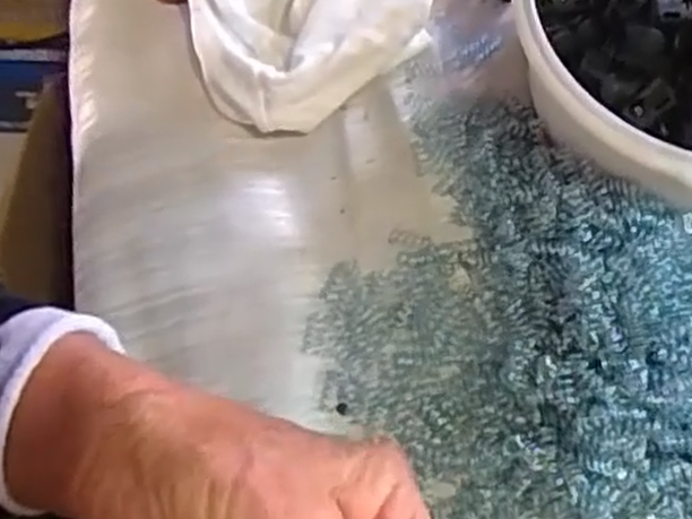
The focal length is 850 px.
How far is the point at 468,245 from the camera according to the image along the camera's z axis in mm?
353

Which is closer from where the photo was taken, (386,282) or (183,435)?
(183,435)

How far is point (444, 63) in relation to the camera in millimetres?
390

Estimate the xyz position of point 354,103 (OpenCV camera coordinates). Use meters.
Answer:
(0.004, -0.071, 0.388)

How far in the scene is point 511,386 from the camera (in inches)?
12.67

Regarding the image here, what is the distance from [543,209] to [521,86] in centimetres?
6.8

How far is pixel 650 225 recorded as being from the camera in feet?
1.037

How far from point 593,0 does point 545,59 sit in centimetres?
4.2

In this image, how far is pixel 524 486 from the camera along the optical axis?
1.016 ft

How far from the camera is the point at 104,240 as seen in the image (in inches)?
15.06

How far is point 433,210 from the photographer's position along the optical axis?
1.191 feet

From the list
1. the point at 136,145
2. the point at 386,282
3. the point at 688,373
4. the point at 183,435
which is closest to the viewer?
the point at 183,435

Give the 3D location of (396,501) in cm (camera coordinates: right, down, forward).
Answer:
(1.6, 7.2, 27.0)

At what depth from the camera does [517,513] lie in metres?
0.310

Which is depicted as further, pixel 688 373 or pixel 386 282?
pixel 386 282

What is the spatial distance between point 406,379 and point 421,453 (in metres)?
0.028

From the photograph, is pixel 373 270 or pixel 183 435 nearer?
pixel 183 435

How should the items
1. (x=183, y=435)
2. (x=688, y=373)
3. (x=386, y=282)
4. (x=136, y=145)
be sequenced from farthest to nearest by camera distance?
(x=136, y=145), (x=386, y=282), (x=688, y=373), (x=183, y=435)

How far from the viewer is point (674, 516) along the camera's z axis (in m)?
0.298

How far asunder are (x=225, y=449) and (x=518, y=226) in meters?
0.147

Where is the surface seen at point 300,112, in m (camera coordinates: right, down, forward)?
(-0.019, -0.063, 0.369)

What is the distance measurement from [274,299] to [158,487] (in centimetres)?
11.0

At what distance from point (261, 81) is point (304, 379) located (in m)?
0.122
